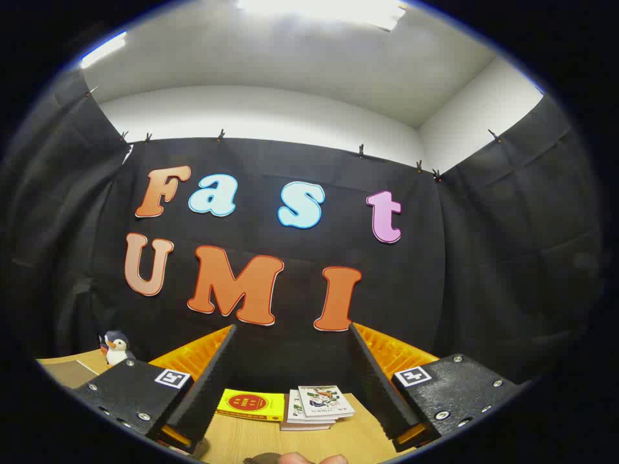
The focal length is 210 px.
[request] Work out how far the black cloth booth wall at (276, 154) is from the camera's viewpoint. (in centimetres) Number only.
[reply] 104.5
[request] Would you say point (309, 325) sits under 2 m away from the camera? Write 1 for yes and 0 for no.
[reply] 1
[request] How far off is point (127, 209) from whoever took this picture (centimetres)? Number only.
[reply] 84.7
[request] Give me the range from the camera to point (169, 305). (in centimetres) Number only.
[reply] 70.0
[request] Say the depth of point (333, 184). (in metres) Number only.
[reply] 1.025
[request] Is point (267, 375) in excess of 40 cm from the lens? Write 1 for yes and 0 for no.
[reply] 1
